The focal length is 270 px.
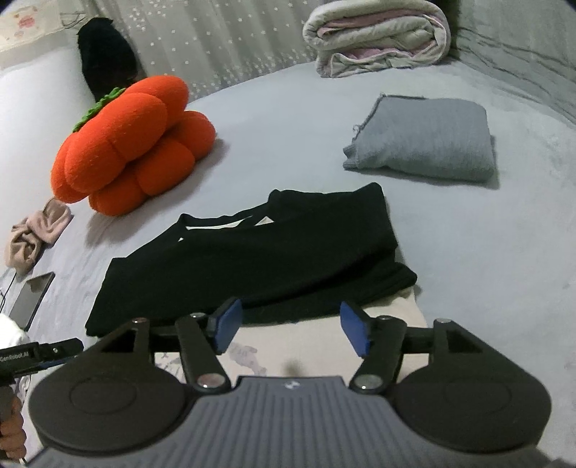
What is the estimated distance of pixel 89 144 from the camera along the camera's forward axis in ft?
1.105

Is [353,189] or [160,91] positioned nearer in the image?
[353,189]

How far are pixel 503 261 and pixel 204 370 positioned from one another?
0.830 ft

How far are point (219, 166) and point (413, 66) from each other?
0.695m

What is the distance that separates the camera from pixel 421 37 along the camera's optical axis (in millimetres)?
600

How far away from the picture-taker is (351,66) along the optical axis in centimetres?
72.8

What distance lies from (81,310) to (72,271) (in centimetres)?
16.0

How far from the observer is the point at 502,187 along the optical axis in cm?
24.4

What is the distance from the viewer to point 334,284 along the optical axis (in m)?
0.224

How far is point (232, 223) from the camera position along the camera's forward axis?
339 millimetres

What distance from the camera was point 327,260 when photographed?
0.764ft

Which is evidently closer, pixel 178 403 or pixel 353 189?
pixel 178 403

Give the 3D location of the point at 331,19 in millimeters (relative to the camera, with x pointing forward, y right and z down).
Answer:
(628, 128, -692)

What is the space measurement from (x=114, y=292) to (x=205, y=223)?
16.3 cm

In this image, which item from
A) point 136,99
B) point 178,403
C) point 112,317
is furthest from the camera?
point 136,99

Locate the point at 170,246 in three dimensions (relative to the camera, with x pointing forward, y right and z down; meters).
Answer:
(0.342, -0.165, 0.010)

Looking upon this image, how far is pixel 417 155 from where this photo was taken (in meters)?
0.283

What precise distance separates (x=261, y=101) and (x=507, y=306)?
32.58 inches

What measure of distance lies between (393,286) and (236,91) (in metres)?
1.189

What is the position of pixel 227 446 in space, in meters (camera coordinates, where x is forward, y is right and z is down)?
(0.037, -0.012, 0.038)

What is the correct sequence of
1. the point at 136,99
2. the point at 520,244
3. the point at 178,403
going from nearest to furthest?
the point at 178,403
the point at 520,244
the point at 136,99

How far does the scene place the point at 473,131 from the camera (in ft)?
0.850

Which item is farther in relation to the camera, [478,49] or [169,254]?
[478,49]
